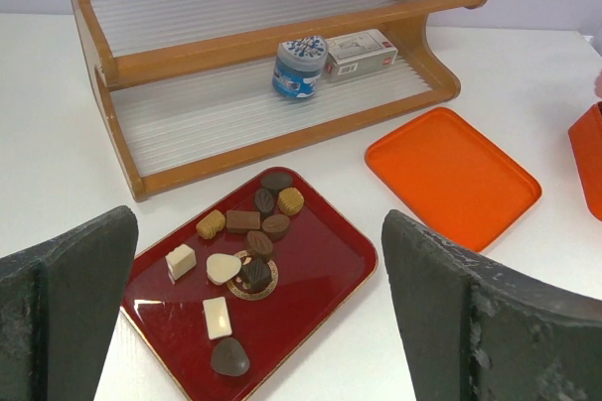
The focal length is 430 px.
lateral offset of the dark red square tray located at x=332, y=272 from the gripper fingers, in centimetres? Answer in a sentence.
For the fingers to line up with the dark red square tray located at x=332, y=272, the hand should shift 6.6 centimetres right.

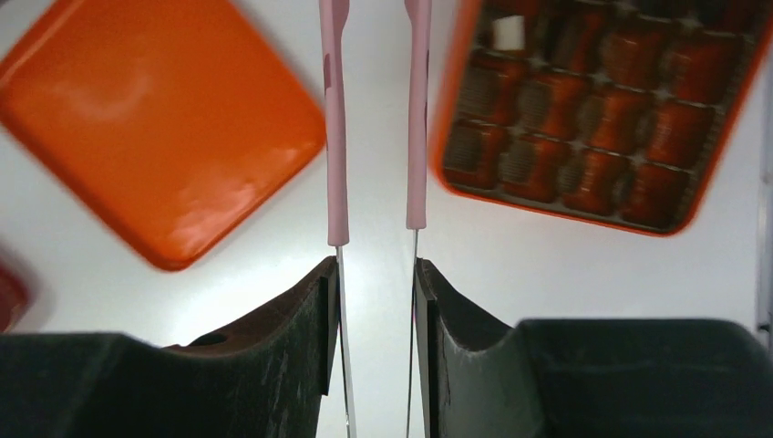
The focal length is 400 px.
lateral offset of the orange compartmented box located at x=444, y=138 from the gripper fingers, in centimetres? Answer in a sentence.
For the fingers to line up with the orange compartmented box located at x=444, y=138, the hand should shift 3.8 centimetres right.

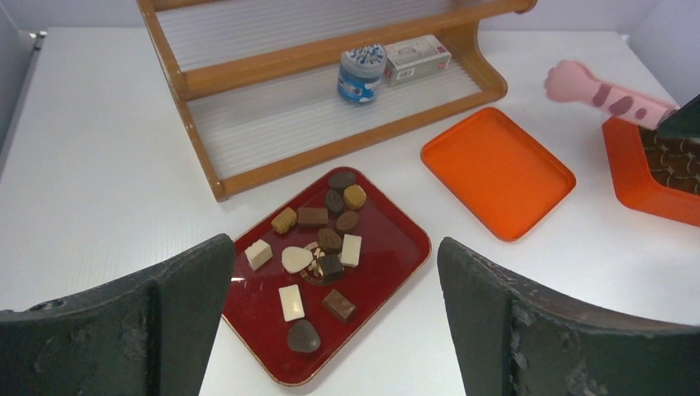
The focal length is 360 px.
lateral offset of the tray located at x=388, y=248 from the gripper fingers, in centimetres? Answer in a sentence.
For the fingers to line up with the tray located at x=388, y=248, the hand should shift 5.4 centimetres right.

